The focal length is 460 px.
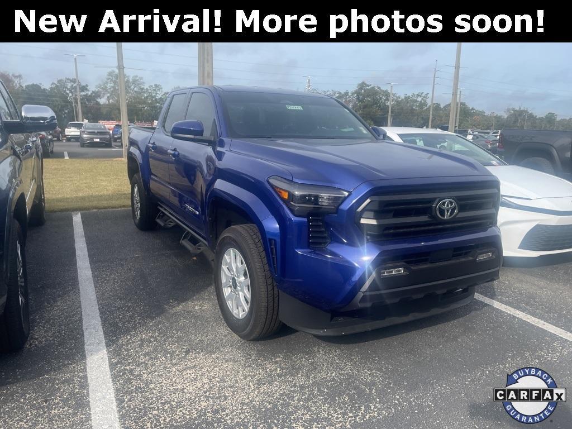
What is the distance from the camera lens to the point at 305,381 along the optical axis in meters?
2.92

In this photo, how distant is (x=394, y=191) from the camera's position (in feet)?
9.12

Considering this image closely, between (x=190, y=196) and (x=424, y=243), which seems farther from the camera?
(x=190, y=196)

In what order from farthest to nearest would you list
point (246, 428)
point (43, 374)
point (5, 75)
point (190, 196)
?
point (5, 75) > point (190, 196) > point (43, 374) > point (246, 428)

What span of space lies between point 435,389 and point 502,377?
19.4 inches

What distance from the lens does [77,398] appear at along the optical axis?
269 centimetres

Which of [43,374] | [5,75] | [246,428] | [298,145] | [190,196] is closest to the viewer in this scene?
[246,428]

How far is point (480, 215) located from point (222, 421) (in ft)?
6.93

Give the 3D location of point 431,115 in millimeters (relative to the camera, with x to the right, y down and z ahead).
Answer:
(14486, -9815, 46219)

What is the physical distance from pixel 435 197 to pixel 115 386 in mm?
2291

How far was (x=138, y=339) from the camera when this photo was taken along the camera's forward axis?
11.1 feet

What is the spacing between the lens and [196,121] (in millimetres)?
3924

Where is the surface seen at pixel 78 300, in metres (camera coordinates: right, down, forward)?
(-1.82, 0.75, 4.07)

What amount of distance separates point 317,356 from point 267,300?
1.87ft

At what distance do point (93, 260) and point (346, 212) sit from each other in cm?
361

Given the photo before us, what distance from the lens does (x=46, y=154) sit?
20047 mm

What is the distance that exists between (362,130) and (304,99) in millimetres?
672

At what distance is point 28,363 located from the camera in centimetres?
302

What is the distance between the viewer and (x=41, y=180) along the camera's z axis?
21.4 feet

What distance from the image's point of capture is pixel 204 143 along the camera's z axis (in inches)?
160

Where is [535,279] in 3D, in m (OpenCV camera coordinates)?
(2.60, 0.67, 4.84)

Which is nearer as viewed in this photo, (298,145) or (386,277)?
(386,277)
